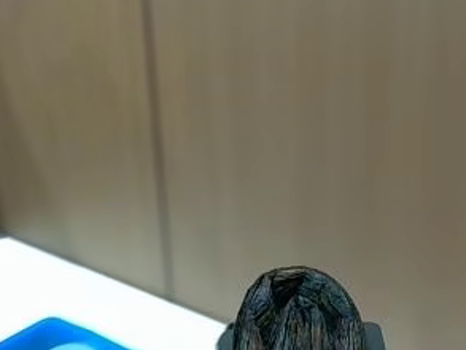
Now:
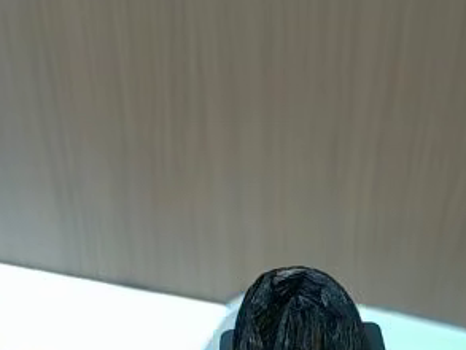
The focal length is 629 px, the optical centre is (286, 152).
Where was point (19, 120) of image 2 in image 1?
[401, 253]
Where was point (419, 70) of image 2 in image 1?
out of view
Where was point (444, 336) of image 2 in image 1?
out of view
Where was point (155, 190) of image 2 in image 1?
out of view
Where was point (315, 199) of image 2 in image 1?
out of view
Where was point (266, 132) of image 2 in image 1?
out of view
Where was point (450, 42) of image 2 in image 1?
out of view
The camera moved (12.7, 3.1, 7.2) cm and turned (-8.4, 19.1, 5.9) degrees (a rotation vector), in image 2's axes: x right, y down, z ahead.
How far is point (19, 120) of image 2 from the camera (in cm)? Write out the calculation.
In image 1: (401, 253)
Lens distortion: small
With the camera's turn undone = (401, 253) rotated by (8.4, -19.1, -5.9) degrees = (194, 158)
Disparity in x = 194 − 19 = 175 px
Pixels from centre = 194 − 286 = -92 px
Depth = (focal length × move right − pixels from centre × move ahead) ÷ disparity = (629 × 12.7 − (-92) × 7.2) ÷ 175 = (7988.3 − (-662.4)) ÷ 175 = 8650.7 ÷ 175 = 49.4 cm
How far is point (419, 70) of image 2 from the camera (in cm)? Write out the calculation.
In image 1: out of view, so can't triangulate
Depth ≈ 39.5 cm
